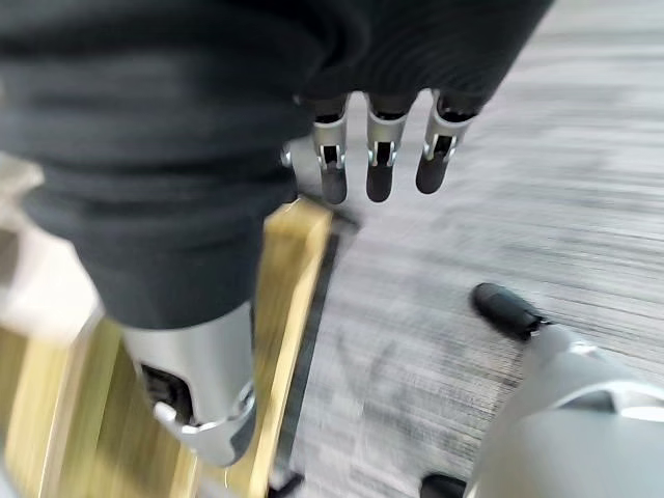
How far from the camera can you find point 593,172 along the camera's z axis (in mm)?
524

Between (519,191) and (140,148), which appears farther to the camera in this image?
(519,191)

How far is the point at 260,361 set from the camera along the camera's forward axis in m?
0.622

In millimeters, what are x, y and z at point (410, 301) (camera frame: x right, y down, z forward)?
(181, 72, 629)

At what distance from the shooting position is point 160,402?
0.238 ft

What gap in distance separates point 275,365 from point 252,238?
0.589 m

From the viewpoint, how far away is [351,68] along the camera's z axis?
6.3cm

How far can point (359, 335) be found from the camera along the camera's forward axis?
666mm

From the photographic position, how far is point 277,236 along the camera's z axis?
24.97 inches

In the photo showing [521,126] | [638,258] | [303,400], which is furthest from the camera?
[303,400]

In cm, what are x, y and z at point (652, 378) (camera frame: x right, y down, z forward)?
(48.1, 16.4, 46.0)

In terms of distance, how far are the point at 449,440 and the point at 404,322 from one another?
21.3 centimetres

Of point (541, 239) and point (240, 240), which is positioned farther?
point (541, 239)

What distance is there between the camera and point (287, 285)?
2.041 feet

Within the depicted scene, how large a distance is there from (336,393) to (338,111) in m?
0.648

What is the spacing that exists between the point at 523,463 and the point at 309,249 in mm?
480

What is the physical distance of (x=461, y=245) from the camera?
0.601 meters

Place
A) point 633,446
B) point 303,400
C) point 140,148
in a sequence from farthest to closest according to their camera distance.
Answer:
1. point 303,400
2. point 633,446
3. point 140,148

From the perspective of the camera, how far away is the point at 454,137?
5.49 inches

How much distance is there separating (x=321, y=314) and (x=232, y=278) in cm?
65.9

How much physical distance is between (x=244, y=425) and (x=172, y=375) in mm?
28

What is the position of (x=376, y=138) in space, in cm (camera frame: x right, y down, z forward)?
(2.6, -5.6, 14.4)

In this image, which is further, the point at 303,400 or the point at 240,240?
the point at 303,400
